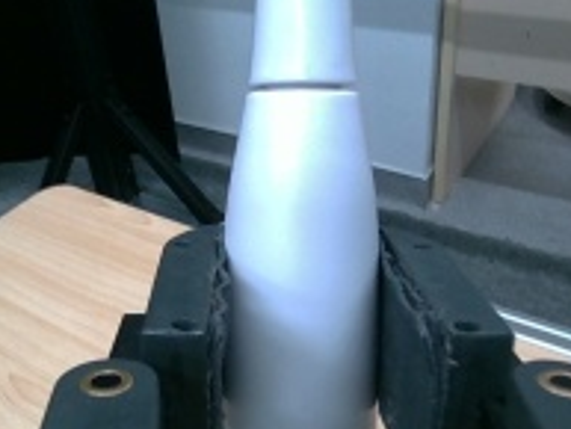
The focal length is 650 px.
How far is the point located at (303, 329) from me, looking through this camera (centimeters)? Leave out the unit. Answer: 9.1
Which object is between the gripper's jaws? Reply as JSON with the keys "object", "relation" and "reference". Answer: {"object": "pale bottle-shaped object", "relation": "between", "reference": "dark gripper jaws"}
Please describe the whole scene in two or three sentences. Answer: A smooth, pale bottle-shaped object stands upright between the two dark jaws of a gripper. A light wood-grain surface is below, and behind it are dark stand legs, a pale panel and a grey floor.
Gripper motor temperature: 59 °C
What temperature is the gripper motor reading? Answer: The gripper motor is reading 59 °C.
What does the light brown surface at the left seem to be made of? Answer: It seems to be made of wood or a wood-look laminate.
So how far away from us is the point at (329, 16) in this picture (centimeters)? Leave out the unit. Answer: 9.3
